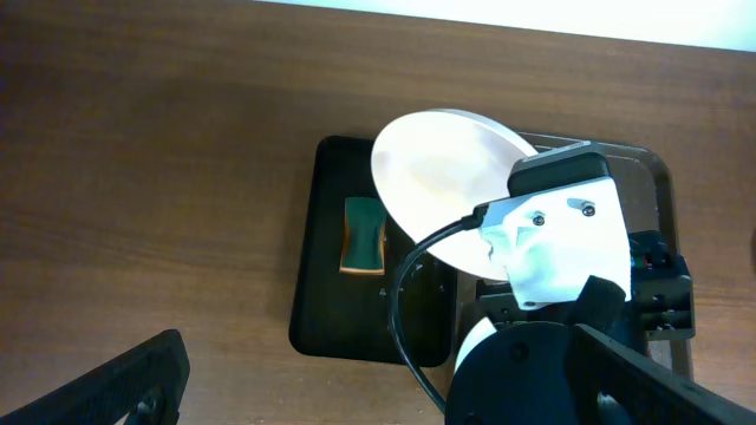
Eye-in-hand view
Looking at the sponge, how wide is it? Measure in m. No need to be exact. 0.05
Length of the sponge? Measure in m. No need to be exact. 0.10
